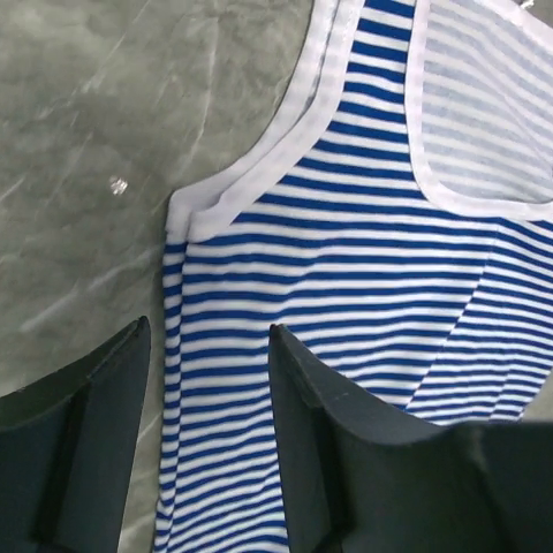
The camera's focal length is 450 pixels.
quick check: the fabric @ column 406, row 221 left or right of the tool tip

Right

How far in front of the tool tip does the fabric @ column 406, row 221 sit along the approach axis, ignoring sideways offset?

About 4.3 in

